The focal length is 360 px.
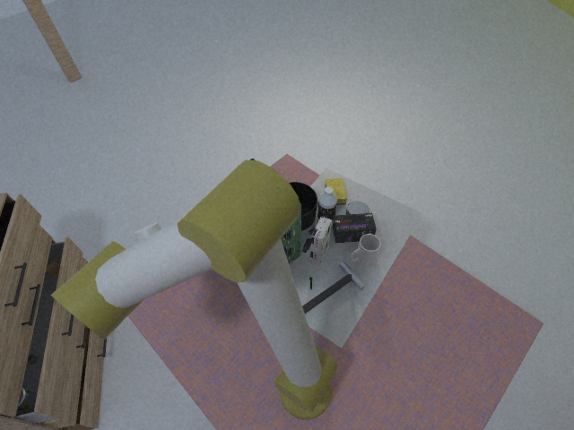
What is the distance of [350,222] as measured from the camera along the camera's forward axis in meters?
1.277

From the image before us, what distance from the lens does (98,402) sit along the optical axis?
1541mm

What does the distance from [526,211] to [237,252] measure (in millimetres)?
2274

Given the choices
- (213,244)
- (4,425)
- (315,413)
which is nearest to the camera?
(213,244)

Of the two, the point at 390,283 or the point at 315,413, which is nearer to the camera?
the point at 315,413

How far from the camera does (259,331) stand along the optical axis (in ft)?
3.693

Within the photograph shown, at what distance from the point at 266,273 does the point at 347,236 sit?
82.8 centimetres

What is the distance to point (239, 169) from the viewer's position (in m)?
0.461

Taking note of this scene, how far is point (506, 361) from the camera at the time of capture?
3.460 feet

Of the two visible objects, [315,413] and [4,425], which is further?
[4,425]

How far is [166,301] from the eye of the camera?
1.195m

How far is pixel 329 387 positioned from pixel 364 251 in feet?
1.397

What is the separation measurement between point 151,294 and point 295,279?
73.8 centimetres

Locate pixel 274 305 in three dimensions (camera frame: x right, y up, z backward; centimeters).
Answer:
(-1.9, -14.0, -55.2)

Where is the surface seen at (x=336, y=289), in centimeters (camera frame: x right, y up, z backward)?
(16.4, -24.7, -118.3)

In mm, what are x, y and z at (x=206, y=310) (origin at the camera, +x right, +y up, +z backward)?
(-262, -312, -1173)

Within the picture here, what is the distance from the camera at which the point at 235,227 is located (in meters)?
0.407

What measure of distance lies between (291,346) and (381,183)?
179.7 centimetres

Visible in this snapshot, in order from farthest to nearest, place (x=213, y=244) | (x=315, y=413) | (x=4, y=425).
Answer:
1. (x=4, y=425)
2. (x=315, y=413)
3. (x=213, y=244)

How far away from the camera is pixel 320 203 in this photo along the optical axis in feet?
4.239

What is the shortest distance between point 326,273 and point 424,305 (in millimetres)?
331

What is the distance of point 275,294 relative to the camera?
534mm

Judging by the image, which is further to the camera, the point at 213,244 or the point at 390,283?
the point at 390,283
